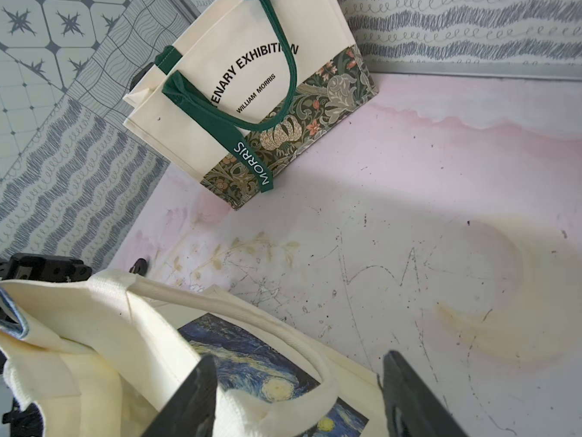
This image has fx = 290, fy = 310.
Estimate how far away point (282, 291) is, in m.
0.458
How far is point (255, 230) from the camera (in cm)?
53.7
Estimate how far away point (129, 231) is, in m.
0.752
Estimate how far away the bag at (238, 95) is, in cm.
42.6
